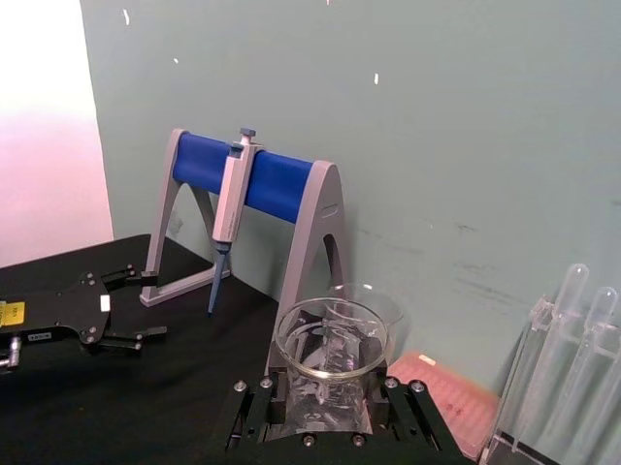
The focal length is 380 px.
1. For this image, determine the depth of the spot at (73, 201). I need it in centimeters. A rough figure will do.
100 centimeters
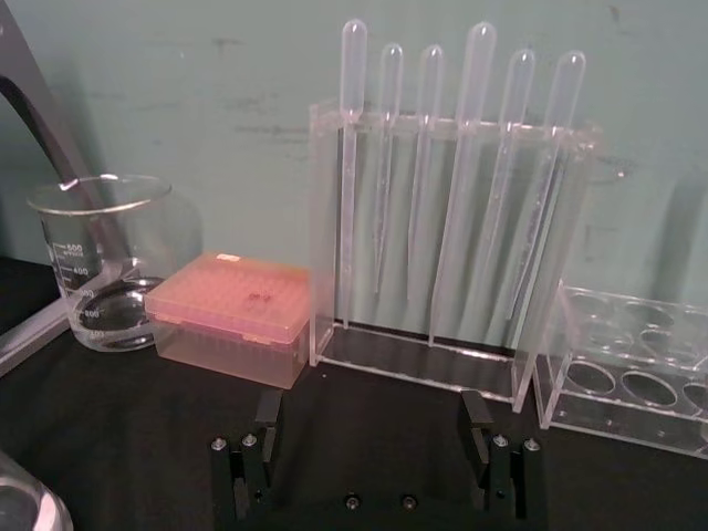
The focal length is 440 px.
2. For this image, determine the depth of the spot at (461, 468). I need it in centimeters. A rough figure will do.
26 centimeters
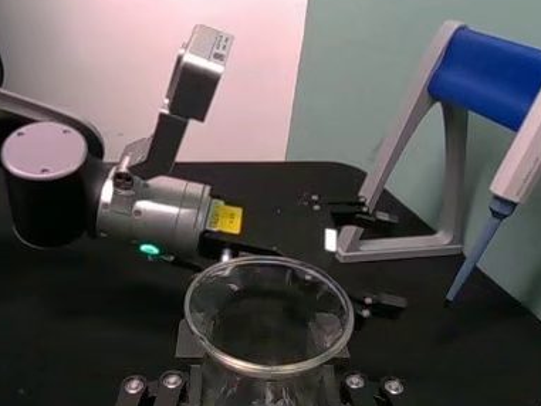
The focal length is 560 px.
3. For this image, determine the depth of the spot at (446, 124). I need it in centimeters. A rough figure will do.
62 centimeters
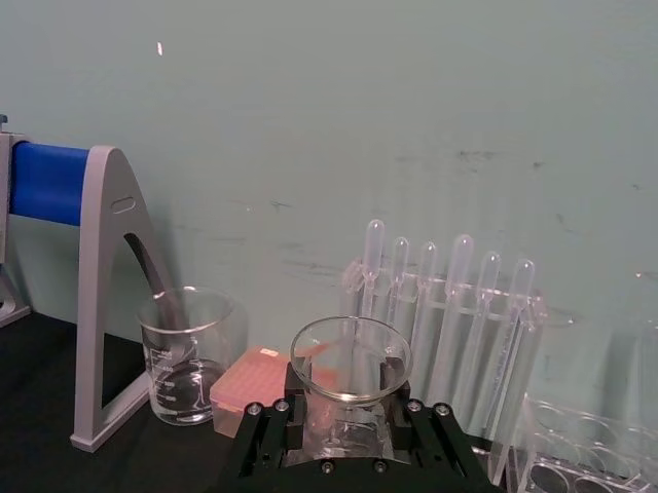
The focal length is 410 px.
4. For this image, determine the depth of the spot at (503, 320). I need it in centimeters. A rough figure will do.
37 centimeters
